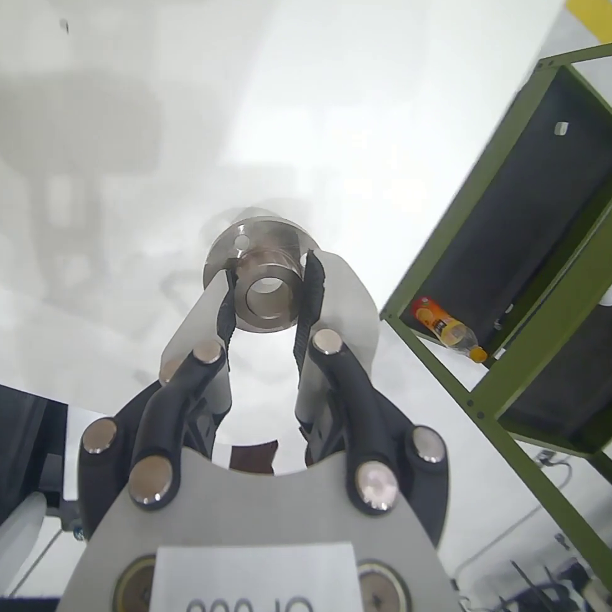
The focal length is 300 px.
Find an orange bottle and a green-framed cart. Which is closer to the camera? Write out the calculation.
Orange bottle: pixel (448, 326), depth ≈ 66.1 cm
Green-framed cart: pixel (536, 261), depth ≈ 74.3 cm
Comparison: 66.1 < 74.3
Closer: orange bottle
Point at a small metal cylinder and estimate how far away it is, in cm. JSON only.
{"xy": [257, 313], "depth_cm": 11.9}
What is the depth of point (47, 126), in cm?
12.5
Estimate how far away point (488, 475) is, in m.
1.284
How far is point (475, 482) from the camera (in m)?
1.294
